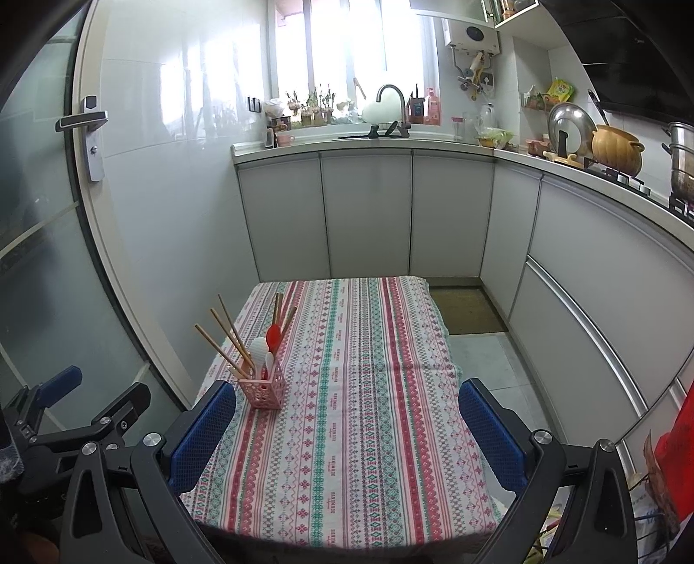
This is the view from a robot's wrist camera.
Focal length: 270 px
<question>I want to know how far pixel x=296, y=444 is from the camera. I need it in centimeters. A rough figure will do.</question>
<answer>45 cm</answer>
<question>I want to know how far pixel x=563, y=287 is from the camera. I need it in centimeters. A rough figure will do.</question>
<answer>64 cm</answer>
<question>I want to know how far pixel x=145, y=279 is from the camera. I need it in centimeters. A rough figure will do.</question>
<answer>57 cm</answer>
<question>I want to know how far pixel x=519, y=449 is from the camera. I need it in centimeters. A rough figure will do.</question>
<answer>6 cm</answer>
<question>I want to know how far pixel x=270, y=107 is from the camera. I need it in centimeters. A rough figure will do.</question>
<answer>127 cm</answer>
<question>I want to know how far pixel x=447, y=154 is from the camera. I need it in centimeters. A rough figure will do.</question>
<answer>100 cm</answer>
